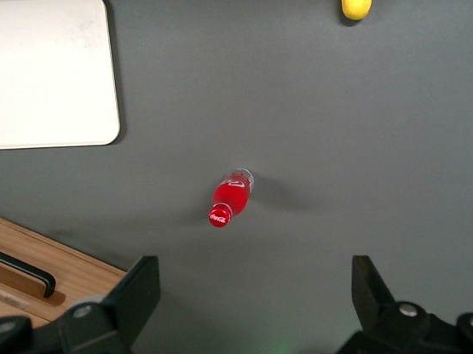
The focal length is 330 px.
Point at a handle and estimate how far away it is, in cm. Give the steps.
Position in the image: (51, 279)
Endpoints: (3, 253), (54, 290)
Size in the image = √((54 − 3)² + (290 − 253)²) = 63 px
True size ≈ 10.7 cm
Depth = focal length × true size ÷ size in the image = 330 × 10.7 ÷ 63 = 56.0 cm
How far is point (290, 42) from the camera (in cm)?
57.6
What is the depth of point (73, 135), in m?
0.611
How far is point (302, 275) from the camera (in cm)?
64.6
